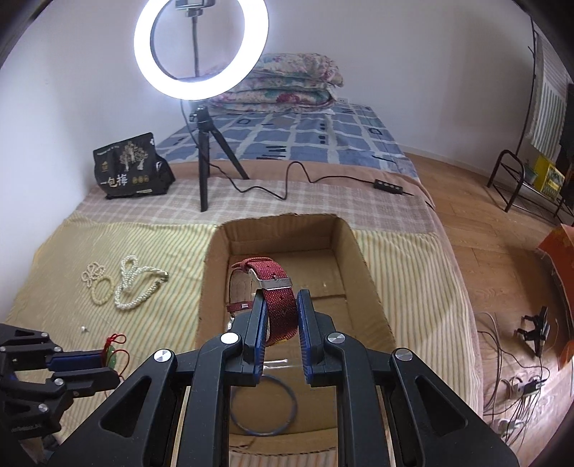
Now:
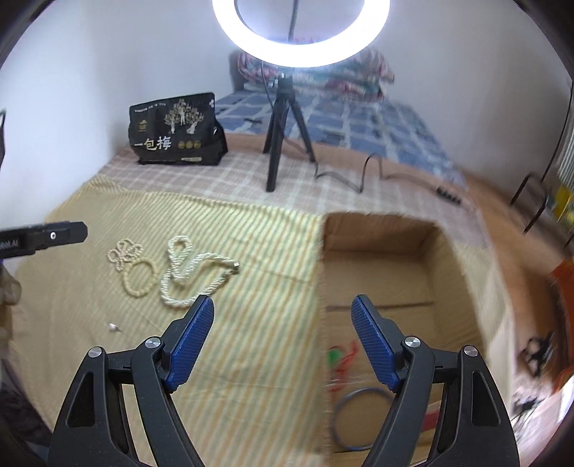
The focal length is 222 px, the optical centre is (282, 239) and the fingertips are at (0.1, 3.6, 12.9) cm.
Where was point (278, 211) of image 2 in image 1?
[203, 227]
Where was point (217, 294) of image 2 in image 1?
[151, 297]
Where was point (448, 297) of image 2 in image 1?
[355, 288]
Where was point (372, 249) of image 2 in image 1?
[282, 249]
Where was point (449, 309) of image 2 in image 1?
[356, 301]
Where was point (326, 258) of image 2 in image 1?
[231, 262]
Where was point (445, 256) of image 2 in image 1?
[349, 247]
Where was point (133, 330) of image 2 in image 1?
[97, 330]
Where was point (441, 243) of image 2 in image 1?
[345, 234]
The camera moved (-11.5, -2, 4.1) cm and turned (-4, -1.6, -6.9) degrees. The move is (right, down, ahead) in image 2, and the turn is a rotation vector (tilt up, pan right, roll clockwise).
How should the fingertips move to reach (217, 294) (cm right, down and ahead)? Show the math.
In image 1: (151, 297)
Lens distortion: too large to triangulate
Estimated depth ≈ 24.1 cm
Right of the camera ≈ -7.5 cm
Down from the camera ≈ 6.3 cm
Offset = (right, down, depth) - fingertips = (-7.5, 6.3, 24.1) - (0.1, 3.6, 12.9) = (-7.6, 2.7, 11.2) cm
Would the fingertips close on that exact spot? no
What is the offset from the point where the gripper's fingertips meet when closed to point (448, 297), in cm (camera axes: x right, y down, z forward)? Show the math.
In image 1: (355, 288)
Lens distortion: too large to triangulate
Estimated depth ≈ 20.4 cm
Right of the camera ≈ 20.0 cm
Down from the camera ≈ 7.0 cm
Offset = (right, down, depth) - fingertips = (20.0, 7.0, 20.4) - (0.1, 3.6, 12.9) = (19.9, 3.4, 7.5) cm
Would the fingertips close on that exact spot? no
